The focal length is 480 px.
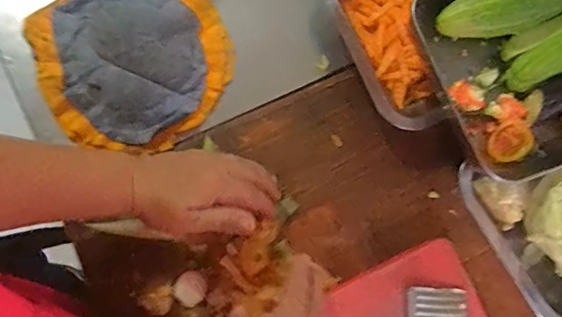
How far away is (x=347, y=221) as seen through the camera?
48.0 centimetres

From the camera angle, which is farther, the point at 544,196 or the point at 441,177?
the point at 441,177

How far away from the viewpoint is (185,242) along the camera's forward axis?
443mm

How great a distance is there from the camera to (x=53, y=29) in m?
0.471

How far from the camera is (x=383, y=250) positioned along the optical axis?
0.476 meters

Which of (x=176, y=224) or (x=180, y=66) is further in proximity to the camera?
(x=180, y=66)

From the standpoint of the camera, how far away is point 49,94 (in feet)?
1.500

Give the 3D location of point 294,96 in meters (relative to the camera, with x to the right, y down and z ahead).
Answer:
(0.013, -0.065, 0.499)

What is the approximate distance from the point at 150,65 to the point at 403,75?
260 mm

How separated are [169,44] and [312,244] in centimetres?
24.4

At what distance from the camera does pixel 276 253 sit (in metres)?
0.446

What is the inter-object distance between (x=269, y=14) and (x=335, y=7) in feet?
0.231

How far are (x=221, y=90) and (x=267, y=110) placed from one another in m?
0.052

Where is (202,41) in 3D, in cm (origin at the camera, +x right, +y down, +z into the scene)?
(-8.1, -12.0, 48.8)

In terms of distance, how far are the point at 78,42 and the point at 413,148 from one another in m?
0.359

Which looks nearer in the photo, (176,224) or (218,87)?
(176,224)

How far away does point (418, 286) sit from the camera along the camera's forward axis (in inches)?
17.79

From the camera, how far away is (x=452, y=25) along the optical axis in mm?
469

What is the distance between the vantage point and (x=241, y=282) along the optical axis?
424mm

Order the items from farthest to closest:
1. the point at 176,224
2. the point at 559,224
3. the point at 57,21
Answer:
1. the point at 57,21
2. the point at 559,224
3. the point at 176,224

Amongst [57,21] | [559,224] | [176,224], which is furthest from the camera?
[57,21]

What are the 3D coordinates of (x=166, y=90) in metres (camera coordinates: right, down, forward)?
(-0.114, -0.067, 0.472)

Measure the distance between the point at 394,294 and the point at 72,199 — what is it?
292mm
